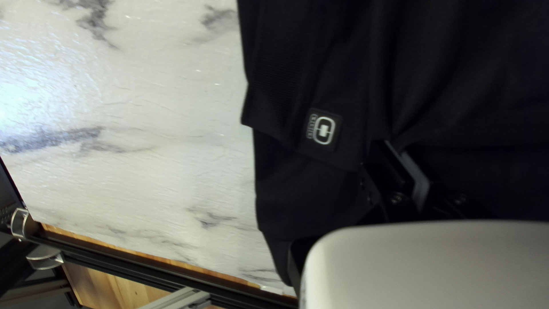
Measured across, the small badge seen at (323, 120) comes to 0.8 in.
